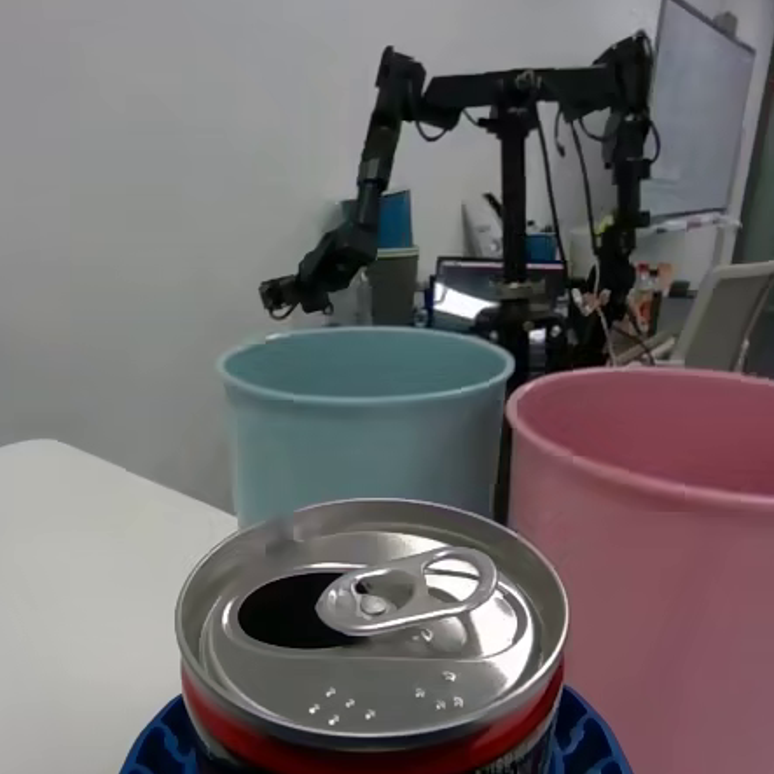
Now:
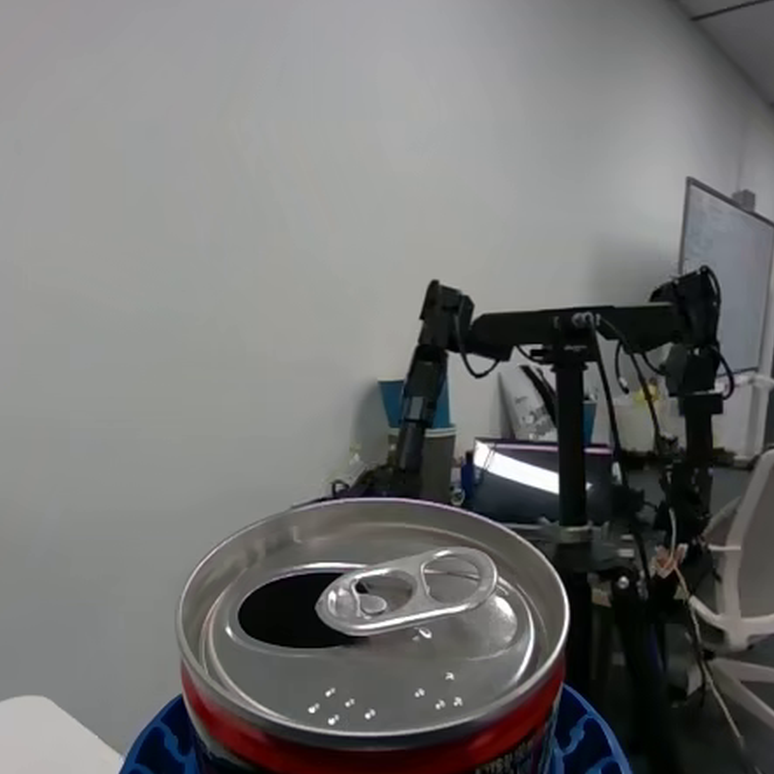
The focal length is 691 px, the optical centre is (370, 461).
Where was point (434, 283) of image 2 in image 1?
[388, 50]
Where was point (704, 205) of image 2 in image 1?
[681, 23]
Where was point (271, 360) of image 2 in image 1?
[236, 175]
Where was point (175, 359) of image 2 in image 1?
[140, 168]
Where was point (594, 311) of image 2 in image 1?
[536, 73]
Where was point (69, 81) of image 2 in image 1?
out of view
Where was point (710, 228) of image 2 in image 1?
[684, 50]
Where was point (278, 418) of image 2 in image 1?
[245, 235]
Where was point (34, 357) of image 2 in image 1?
[0, 159]
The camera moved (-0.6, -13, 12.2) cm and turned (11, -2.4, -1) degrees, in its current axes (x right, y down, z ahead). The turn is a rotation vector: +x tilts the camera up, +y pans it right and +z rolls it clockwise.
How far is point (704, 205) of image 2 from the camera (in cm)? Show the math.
Match in image 1: (681, 23)
Lens distortion: too large to triangulate
Estimated depth ≈ 311.4 cm
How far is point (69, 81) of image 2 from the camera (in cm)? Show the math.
Match in image 1: out of view, so can't triangulate
Estimated depth ≈ 125.6 cm
